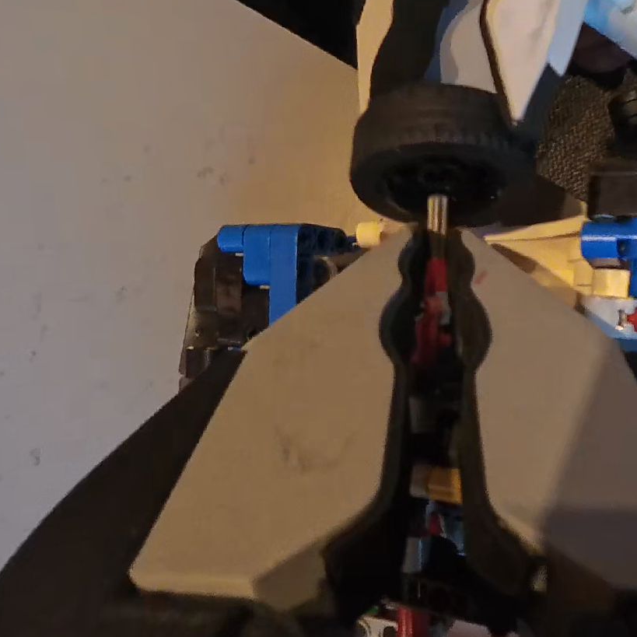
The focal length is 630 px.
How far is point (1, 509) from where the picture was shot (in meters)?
0.264

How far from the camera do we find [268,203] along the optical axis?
215 millimetres

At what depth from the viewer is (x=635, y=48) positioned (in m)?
0.148

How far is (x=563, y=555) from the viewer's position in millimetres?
64
